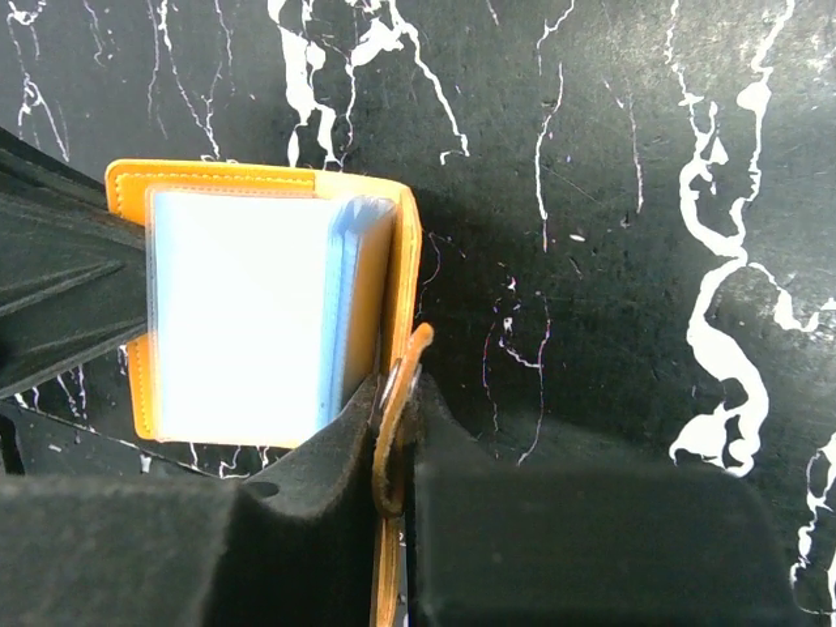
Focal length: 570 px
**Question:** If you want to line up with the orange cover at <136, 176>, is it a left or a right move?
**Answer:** left

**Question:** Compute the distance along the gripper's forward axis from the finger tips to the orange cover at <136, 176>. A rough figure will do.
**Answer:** about 5 cm

